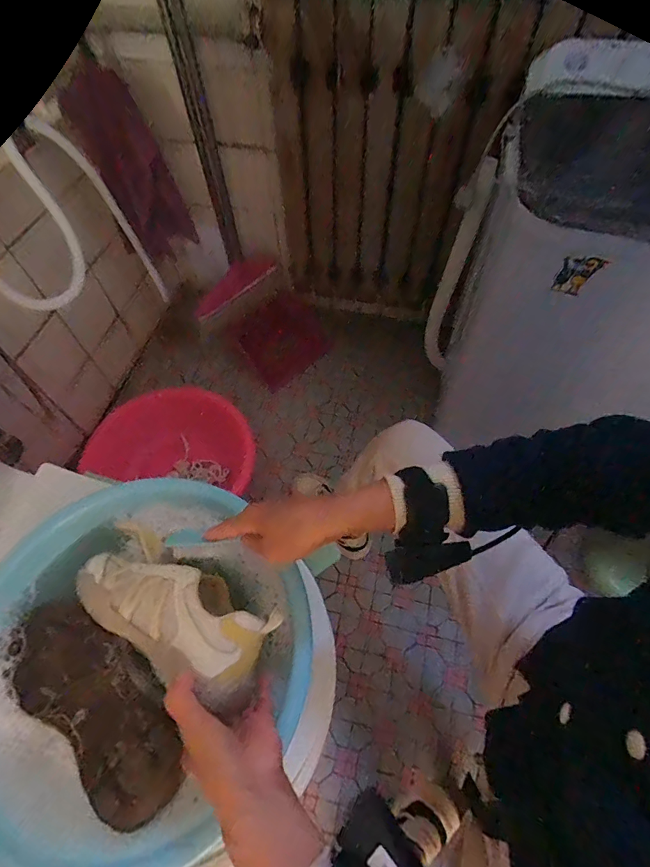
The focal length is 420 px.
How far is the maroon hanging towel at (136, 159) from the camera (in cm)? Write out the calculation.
Opposite edges: (73, 73), (172, 255)
Real size ≈ 43.5 cm
Size in pixels = √((172 − 73)² + (255 − 73)²) = 207 px
Distance from the camera = focal length × real size ÷ size in pixels = 420 × 43.5 ÷ 207 = 88.3 cm
